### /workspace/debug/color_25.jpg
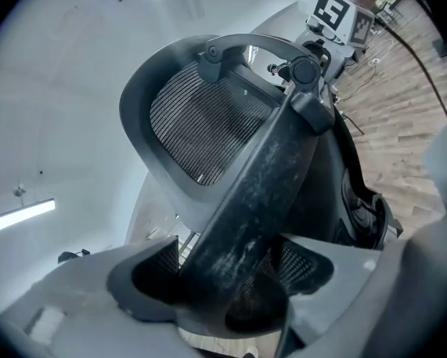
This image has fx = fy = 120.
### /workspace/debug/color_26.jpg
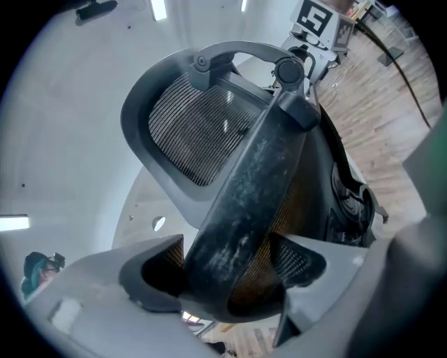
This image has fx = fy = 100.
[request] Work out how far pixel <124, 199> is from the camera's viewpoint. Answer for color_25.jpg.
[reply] Looks like 184.7 cm.
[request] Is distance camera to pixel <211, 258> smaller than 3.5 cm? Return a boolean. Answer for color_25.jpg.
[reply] False
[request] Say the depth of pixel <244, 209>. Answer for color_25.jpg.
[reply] Close to 8.3 cm.
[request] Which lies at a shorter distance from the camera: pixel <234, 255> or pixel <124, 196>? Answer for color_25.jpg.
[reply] Pixel <234, 255> is nearer the lens.
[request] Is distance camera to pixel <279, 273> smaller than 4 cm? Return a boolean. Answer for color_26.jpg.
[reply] False
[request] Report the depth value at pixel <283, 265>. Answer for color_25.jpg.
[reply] Around 8.3 cm.
